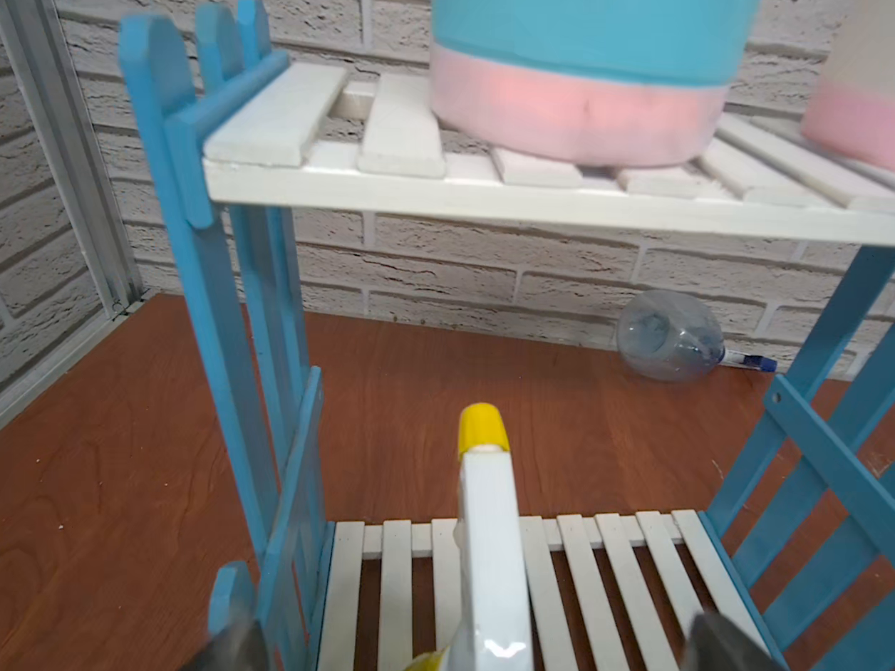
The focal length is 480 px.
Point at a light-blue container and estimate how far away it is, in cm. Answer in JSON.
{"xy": [593, 21], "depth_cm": 9.8}
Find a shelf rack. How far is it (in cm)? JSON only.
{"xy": [237, 152], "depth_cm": 10.1}
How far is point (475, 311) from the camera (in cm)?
59.4
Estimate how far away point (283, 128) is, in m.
0.112
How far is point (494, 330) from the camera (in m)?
0.608
